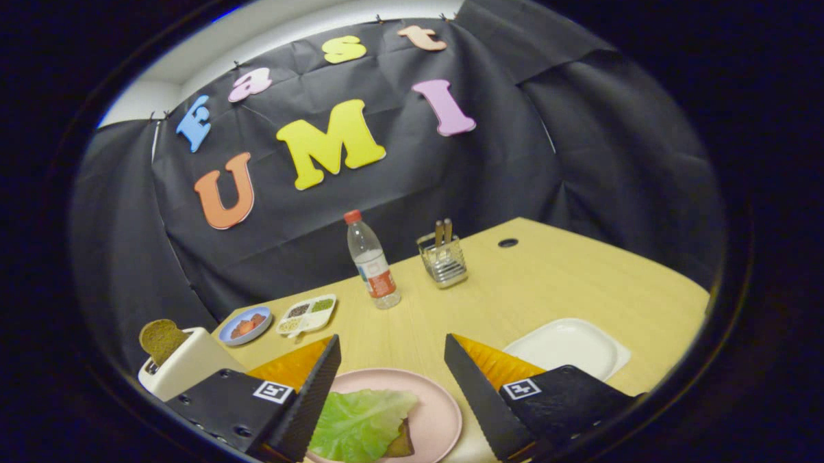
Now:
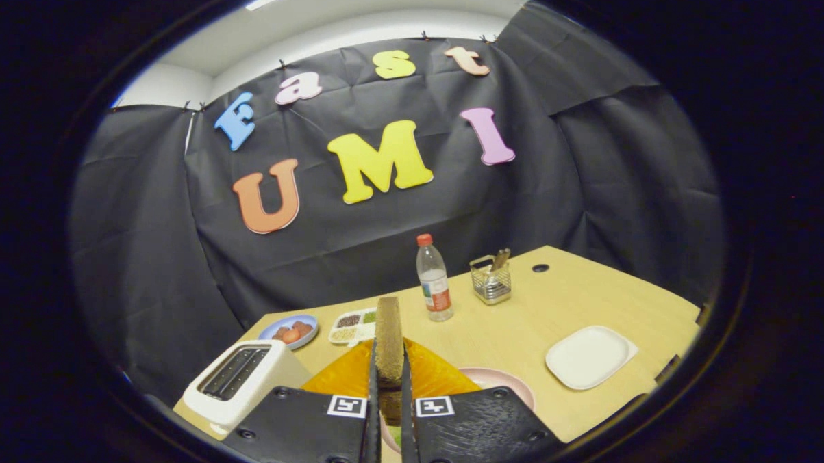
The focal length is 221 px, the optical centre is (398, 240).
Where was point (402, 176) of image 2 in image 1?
[352, 156]
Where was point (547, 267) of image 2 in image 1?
[516, 241]
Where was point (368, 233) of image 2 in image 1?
[321, 218]
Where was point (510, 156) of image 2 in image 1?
[470, 125]
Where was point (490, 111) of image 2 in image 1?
[445, 82]
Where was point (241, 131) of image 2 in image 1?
[199, 133]
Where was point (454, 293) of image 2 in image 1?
[402, 275]
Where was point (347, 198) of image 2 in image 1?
[299, 184]
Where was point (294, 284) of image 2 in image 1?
[259, 277]
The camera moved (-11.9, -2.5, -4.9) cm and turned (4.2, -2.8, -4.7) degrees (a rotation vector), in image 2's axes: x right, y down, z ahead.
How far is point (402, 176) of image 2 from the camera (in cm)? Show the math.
Match in image 1: (352, 156)
Lens distortion: too large to triangulate
Estimated depth: about 82.0 cm
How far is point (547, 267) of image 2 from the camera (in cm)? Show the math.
Match in image 1: (516, 241)
Lens distortion: too large to triangulate
Estimated depth: about 58.1 cm
